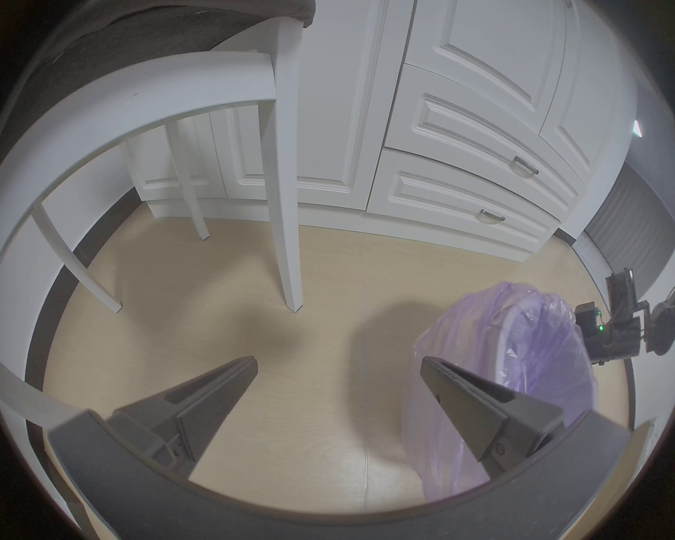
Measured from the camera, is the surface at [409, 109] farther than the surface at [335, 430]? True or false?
true
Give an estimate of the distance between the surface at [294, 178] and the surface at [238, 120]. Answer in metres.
0.326 m
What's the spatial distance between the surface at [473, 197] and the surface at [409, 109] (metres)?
0.298 m
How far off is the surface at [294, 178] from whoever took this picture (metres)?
0.169 m
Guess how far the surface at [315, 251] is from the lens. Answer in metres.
0.487 m
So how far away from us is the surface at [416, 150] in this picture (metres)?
0.345 m
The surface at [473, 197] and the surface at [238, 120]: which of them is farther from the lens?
the surface at [473, 197]
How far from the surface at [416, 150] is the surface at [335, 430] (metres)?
0.575 m
